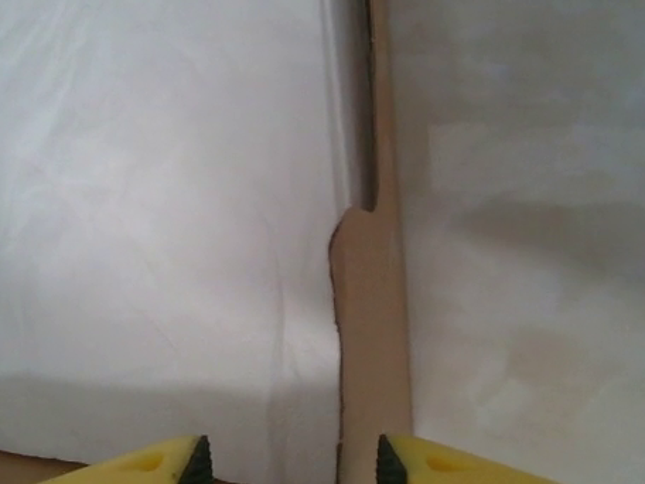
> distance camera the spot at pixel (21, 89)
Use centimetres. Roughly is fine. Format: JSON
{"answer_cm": 16}
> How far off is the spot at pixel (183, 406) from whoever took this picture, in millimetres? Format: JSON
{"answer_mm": 135}
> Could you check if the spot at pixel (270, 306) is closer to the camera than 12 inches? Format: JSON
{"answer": true}
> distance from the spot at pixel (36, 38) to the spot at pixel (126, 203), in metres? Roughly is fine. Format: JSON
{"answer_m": 0.06}
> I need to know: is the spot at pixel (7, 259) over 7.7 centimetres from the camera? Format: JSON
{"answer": true}
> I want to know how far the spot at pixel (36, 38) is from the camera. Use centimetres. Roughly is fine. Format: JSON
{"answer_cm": 16}
